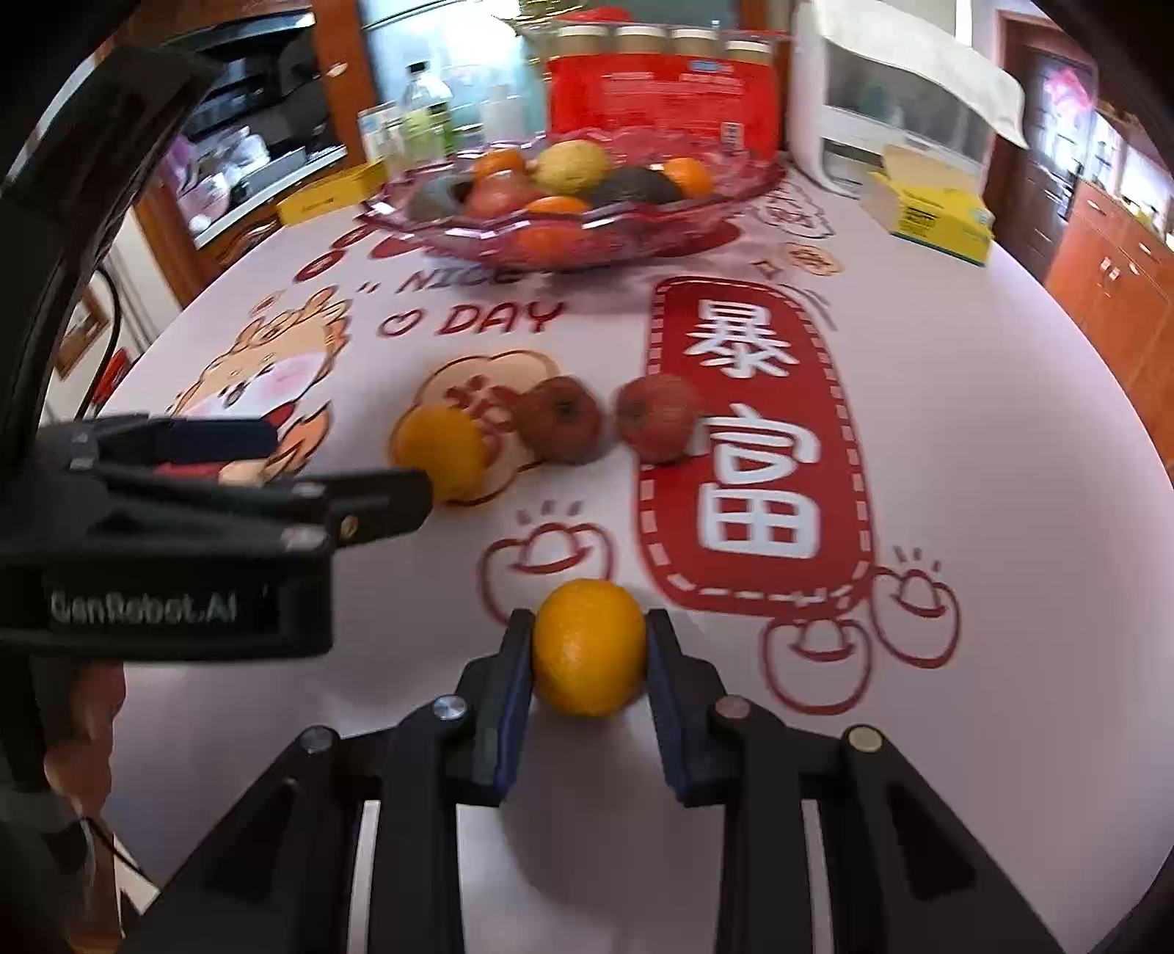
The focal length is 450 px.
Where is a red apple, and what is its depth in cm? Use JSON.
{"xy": [658, 409], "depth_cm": 14.6}
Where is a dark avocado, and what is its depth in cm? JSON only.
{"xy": [633, 183], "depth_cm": 21.5}
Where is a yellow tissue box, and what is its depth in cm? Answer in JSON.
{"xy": [348, 187], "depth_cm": 46.2}
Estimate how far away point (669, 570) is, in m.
0.142
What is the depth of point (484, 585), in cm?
14.3
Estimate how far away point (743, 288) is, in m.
0.238
